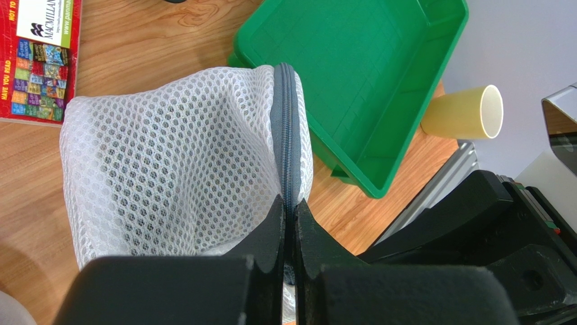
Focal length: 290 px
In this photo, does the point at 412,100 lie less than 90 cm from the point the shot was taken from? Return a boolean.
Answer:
True
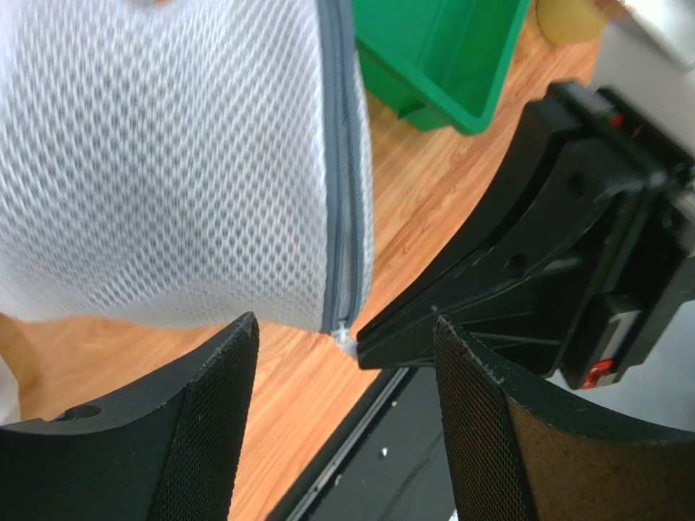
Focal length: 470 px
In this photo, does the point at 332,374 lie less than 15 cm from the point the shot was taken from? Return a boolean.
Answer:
False
